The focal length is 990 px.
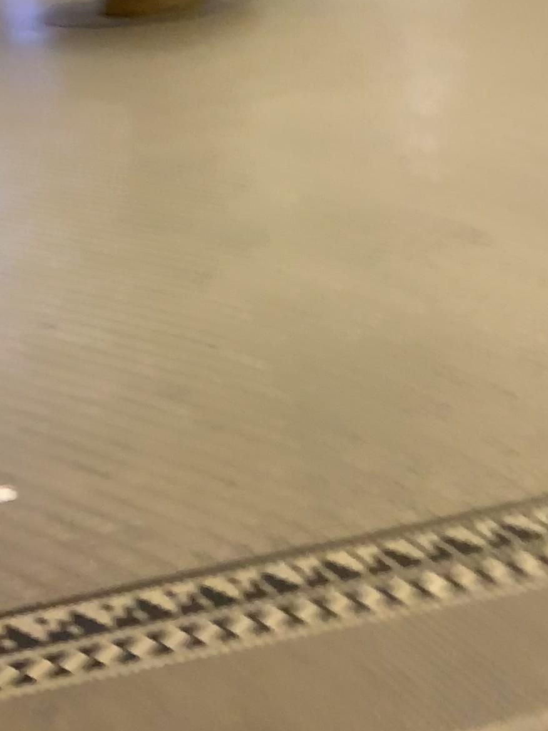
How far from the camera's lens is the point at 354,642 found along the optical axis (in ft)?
5.94

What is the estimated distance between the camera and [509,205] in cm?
356

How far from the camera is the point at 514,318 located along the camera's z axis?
2.81 meters

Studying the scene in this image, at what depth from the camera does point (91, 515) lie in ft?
7.27

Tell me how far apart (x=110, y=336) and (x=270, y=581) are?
122 cm

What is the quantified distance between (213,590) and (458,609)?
0.47 m

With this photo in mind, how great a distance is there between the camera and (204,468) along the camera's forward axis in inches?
91.8

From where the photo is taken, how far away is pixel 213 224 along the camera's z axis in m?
3.68

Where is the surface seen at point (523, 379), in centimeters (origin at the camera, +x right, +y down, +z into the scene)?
(63, 3, 252)

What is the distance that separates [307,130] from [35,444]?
2.63m

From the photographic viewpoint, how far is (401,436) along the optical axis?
2.37 meters

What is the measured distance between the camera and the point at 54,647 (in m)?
1.86

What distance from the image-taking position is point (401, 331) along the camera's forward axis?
2.80m

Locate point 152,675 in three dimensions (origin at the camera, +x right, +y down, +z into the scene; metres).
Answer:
(-0.21, 0.54, 1.79)

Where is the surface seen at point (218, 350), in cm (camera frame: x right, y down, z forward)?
(-16, -4, 282)
